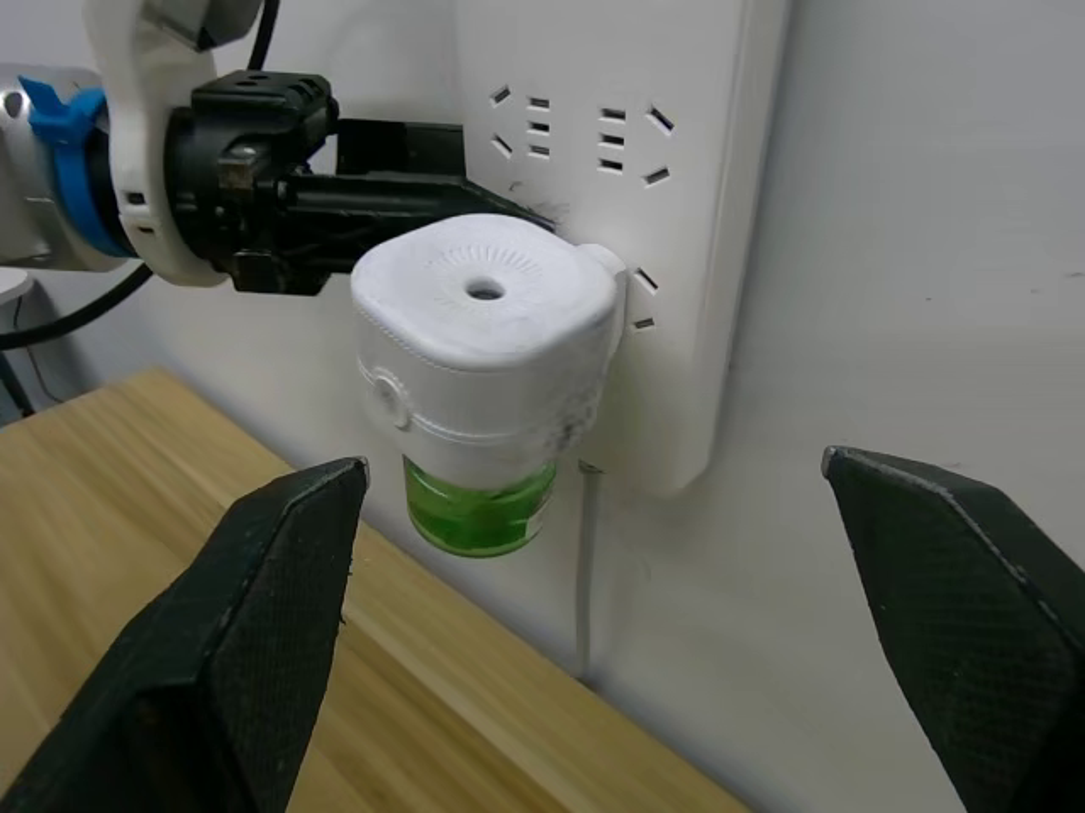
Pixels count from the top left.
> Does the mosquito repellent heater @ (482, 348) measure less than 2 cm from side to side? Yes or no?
no
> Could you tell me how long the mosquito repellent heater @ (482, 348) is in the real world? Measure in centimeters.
8.4 cm
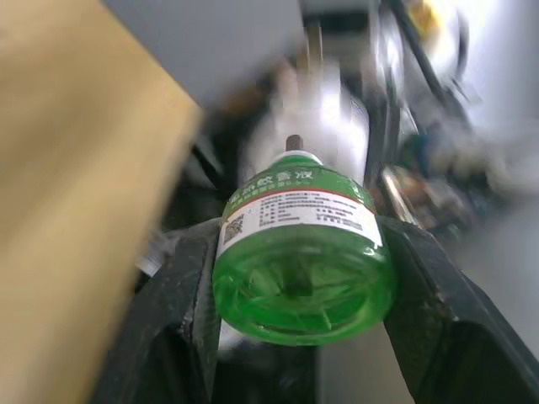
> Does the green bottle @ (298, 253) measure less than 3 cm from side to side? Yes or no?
no
